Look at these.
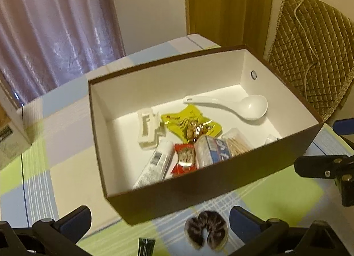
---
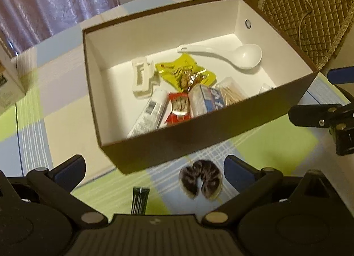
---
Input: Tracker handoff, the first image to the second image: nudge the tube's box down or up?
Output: up
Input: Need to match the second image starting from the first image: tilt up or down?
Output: down
